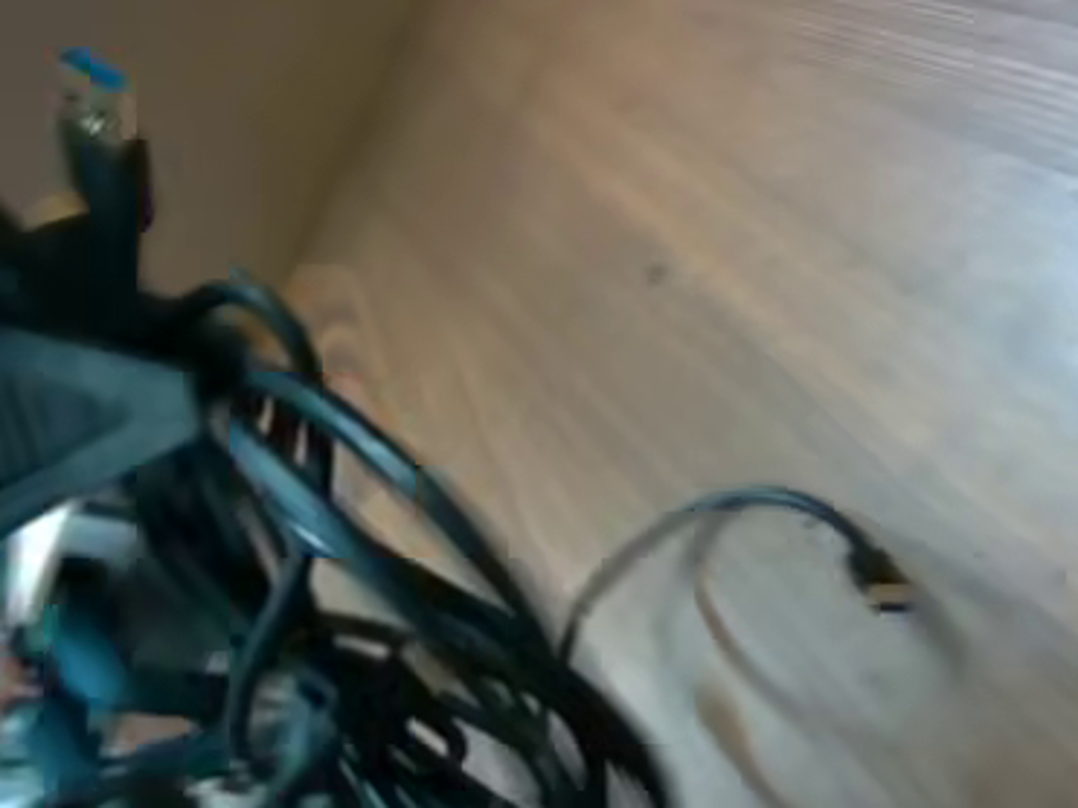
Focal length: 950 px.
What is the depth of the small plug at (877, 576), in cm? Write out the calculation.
Real size ≈ 2.7 cm
Opposite edges: (856, 551), (906, 611)
Size in pixels = √((906 - 856)² + (611 - 551)²) = 78 px
Distance from the camera = focal length × real size / size in pixels = 950 × 2.7 / 78 = 32.9 cm
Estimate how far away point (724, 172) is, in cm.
42.7
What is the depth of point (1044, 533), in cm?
28.1
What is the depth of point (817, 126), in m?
0.39
